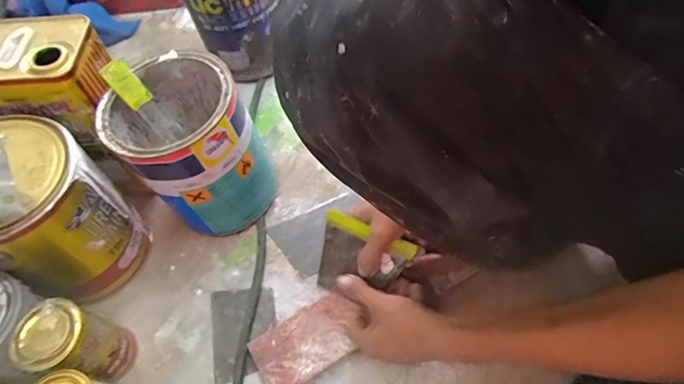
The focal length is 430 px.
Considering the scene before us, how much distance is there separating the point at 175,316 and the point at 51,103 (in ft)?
0.995

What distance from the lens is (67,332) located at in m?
0.422

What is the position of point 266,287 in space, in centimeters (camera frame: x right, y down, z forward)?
(-10.5, 13.1, 57.8)

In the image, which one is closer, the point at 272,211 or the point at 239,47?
the point at 272,211

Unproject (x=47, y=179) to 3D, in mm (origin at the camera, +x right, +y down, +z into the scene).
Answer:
(-307, -13, 435)

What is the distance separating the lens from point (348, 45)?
19.2cm

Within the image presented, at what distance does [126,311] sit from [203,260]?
0.118 m

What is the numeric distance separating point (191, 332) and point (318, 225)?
0.737 feet

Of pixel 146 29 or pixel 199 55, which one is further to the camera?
pixel 146 29

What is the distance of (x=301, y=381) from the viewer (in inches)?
19.88

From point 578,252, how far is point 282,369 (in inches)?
16.63

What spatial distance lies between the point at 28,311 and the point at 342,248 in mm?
347

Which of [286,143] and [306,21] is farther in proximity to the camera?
[286,143]

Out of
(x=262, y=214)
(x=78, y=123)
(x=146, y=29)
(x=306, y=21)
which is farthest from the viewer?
(x=146, y=29)

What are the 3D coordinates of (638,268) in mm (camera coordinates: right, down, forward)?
(252, 66, 368)

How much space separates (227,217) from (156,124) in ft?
0.492

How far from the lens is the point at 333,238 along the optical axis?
51.0 centimetres

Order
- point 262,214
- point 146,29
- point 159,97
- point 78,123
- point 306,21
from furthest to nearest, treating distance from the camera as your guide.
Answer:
1. point 146,29
2. point 262,214
3. point 159,97
4. point 78,123
5. point 306,21

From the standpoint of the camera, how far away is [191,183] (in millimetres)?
498

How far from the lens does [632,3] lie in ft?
0.759

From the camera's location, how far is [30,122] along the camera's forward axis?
47.8cm

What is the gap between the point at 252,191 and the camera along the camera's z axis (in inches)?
22.91

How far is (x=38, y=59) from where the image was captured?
47.4cm
